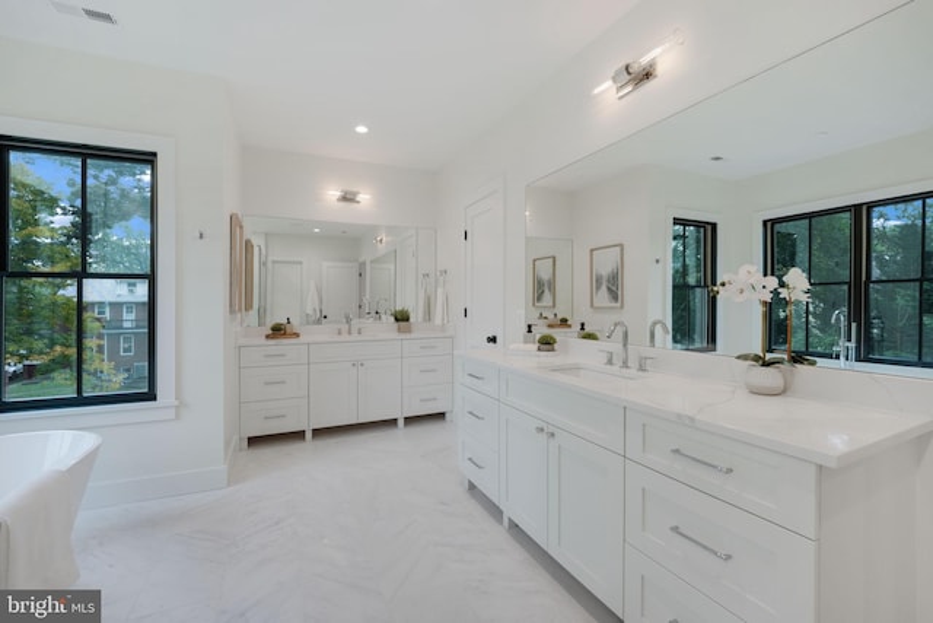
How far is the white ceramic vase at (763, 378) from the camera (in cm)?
147.5
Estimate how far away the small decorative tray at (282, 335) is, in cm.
378.7
